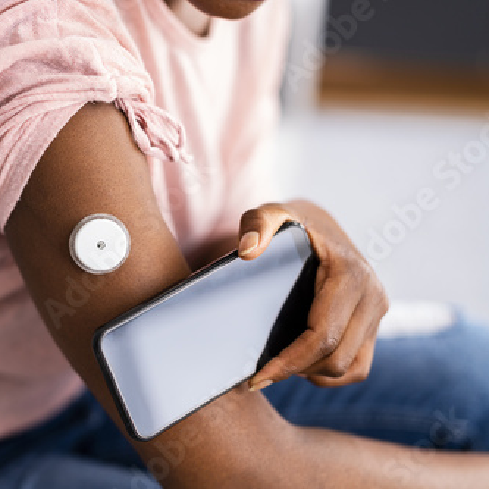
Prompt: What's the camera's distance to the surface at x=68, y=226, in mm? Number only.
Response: 602

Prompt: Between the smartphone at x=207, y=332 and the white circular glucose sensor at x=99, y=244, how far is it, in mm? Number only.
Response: 105

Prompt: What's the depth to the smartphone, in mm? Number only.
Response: 660

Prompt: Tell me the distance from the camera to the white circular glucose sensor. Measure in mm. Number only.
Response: 599

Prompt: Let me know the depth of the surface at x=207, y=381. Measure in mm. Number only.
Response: 651

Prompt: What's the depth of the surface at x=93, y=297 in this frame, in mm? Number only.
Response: 617

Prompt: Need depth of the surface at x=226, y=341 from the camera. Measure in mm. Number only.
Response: 669

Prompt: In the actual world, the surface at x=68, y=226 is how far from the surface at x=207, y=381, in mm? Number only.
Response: 134

